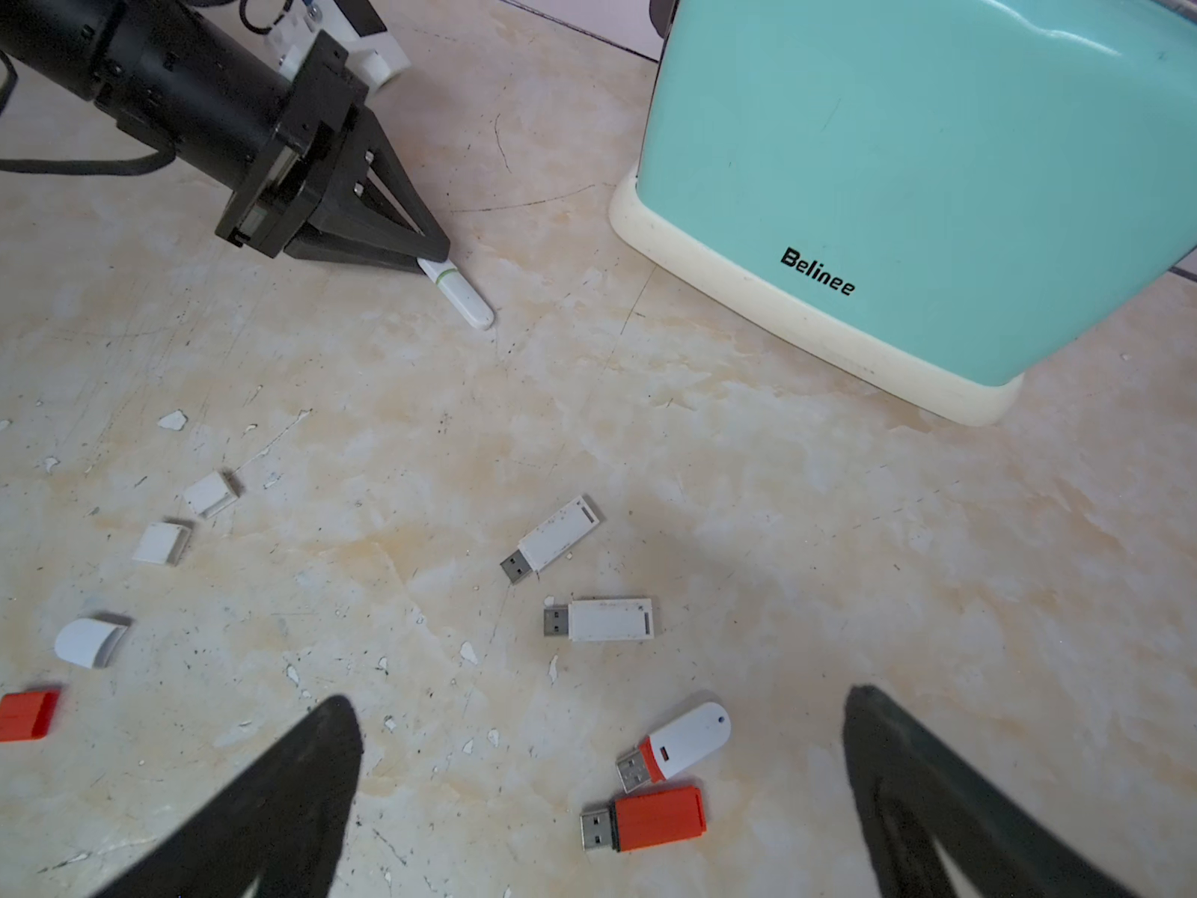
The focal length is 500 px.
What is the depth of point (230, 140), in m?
0.225
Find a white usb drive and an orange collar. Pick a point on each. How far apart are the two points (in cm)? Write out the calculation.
White usb drive: pixel (457, 295), depth ≈ 31.3 cm
Orange collar: pixel (651, 762), depth ≈ 22.4 cm
Difference across the image ≈ 24.4 cm
Depth difference = 31.3 - 22.4 = 8.9 cm
Distance = √(difference across the image² + depth difference²) = √(24.4² + 8.9²) = 26.0 cm
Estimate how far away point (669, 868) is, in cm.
21.4
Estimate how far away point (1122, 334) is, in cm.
37.2
